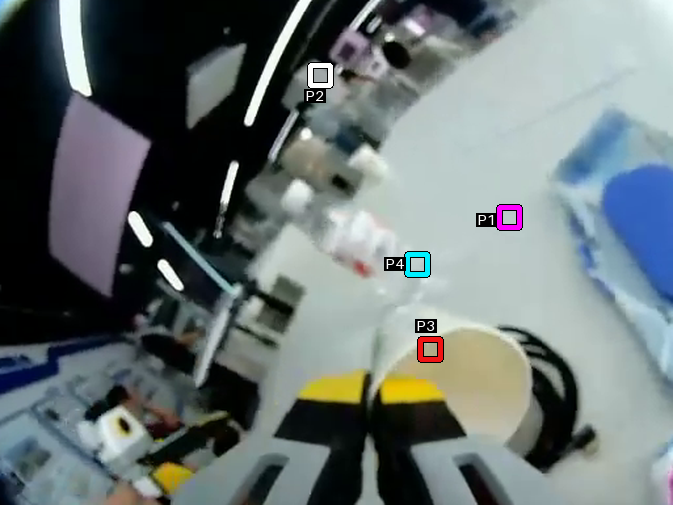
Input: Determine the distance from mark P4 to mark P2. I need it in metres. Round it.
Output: 5.83 meters
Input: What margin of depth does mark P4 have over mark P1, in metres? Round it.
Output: 0.10 meters
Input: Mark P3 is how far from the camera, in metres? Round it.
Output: 0.13 meters
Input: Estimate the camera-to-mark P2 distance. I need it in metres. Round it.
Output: 4.87 meters
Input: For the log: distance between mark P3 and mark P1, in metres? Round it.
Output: 0.18 meters
